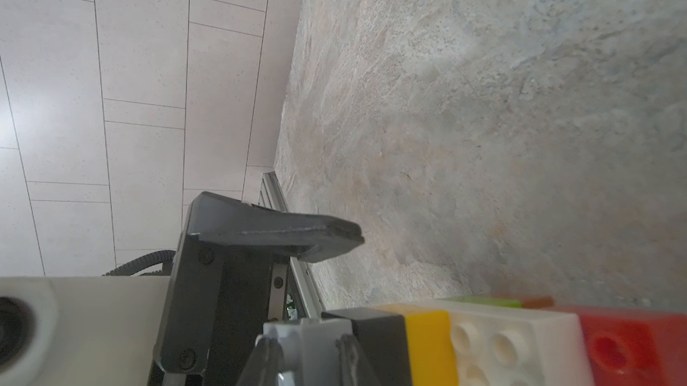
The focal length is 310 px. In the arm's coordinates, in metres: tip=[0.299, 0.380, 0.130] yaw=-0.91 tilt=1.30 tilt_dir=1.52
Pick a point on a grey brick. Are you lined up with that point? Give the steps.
Grey brick: pixel (304, 329)
Spot straight below the gripper: (562, 323)
Gap right in the image ≈ -0.010 m
Gap up in the image ≈ 0.004 m
Image right, in the arm's axes = (cos(yaw), sin(yaw)) = (cos(-0.91), sin(-0.91)) = (0.614, -0.790)
Image up, in the arm's axes = (-sin(yaw), cos(yaw)) = (0.790, 0.614)
Move = gap right × image right + gap up × image up = -0.010 × (0.614, -0.790) + 0.004 × (0.790, 0.614) = (-0.003, 0.010) m
New position = tip + move = (0.299, 0.380) + (-0.003, 0.010) = (0.296, 0.390) m
Distance to move = √((-0.003)² + 0.010²) = 0.010 m
Lined up (within 0.02 m)? 0.010 < 0.02, so yes
